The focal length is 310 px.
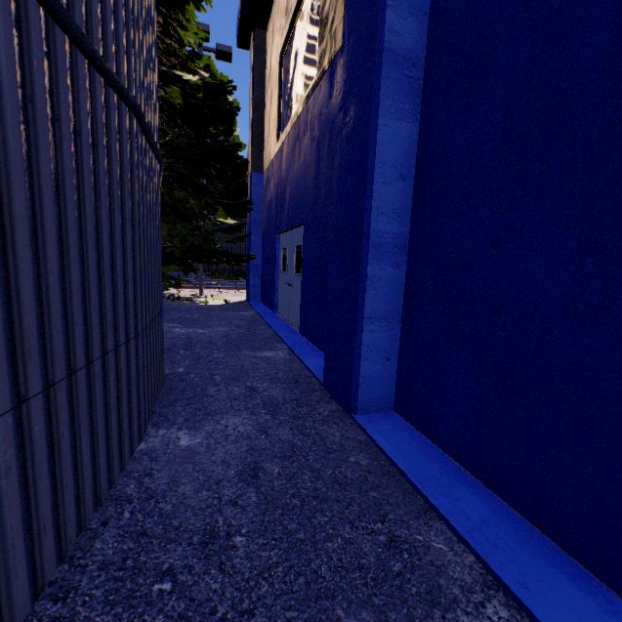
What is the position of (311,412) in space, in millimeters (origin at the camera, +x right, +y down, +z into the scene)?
(1, 1135, 3493)

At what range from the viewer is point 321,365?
16.4 ft

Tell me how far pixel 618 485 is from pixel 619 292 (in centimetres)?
97

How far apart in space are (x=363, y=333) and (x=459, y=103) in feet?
7.13

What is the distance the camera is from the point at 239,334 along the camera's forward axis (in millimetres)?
7104

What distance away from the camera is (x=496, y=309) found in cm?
224

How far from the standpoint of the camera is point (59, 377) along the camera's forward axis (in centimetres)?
160

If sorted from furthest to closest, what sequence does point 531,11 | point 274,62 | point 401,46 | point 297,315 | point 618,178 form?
point 274,62, point 297,315, point 401,46, point 531,11, point 618,178

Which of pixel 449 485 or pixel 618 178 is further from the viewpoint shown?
pixel 449 485

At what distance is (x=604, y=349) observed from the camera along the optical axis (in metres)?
1.63

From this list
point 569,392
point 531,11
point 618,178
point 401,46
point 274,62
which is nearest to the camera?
point 618,178

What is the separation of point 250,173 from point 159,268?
9.63m

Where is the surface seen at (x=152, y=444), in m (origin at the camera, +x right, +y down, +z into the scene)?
(-1.39, 1.18, 2.75)

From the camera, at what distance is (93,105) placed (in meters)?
1.87

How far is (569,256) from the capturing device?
179 cm

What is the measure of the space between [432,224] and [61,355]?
2.93 m

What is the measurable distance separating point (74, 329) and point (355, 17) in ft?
13.1

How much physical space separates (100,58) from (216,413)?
3.02 meters

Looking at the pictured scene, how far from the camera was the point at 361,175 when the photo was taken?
3.17 metres

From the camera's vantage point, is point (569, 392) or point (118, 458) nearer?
point (569, 392)

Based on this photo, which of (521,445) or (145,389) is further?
(145,389)

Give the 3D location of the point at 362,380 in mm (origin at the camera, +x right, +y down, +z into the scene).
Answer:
(553, 740, 3336)

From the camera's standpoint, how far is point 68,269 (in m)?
1.67
